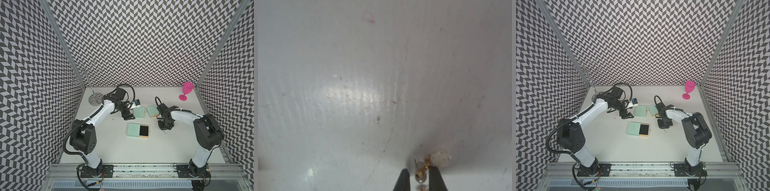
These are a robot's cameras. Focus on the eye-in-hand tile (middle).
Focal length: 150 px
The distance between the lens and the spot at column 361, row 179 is 107 mm.
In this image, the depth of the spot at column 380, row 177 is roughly 104 mm.
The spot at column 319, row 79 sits 77 mm from the camera.
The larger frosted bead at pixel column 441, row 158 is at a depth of 90 mm.
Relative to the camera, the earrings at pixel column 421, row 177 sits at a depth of 94 mm.
